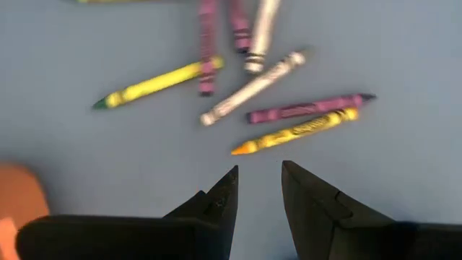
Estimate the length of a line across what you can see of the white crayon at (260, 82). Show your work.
Actual size ≈ 8.5 cm
Endpoints: (201, 121), (305, 53)
Size in the image = sqrt((305 - 201)^2 + (121 - 53)^2) = 124 px
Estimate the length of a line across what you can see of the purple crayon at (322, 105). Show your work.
Actual size ≈ 9.4 cm
Endpoints: (247, 118), (375, 97)
Size in the image = sqrt((375 - 247)^2 + (118 - 97)^2) = 130 px
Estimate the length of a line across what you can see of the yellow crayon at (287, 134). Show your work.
Actual size ≈ 9.4 cm
Endpoints: (231, 153), (357, 111)
Size in the image = sqrt((357 - 231)^2 + (153 - 111)^2) = 133 px
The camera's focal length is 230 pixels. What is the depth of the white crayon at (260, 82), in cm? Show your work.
Distance = focal length * actual size / size in the image = 230 * 8.5 / 124 = 15.8 cm
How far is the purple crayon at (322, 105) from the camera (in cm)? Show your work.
Distance = focal length * actual size / size in the image = 230 * 9.4 / 130 = 16.6 cm
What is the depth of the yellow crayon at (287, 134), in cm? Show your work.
Distance = focal length * actual size / size in the image = 230 * 9.4 / 133 = 16.3 cm
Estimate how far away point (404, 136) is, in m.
0.174
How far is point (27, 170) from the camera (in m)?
0.156
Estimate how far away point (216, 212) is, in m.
0.061
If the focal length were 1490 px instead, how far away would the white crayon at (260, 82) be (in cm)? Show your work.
Distance = focal length * actual size / size in the image = 1490 * 8.5 / 124 = 102.1 cm
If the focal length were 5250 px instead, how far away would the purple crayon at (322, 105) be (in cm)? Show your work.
Distance = focal length * actual size / size in the image = 5250 * 9.4 / 130 = 379.6 cm
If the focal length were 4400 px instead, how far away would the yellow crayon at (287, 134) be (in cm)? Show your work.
Distance = focal length * actual size / size in the image = 4400 * 9.4 / 133 = 311.0 cm
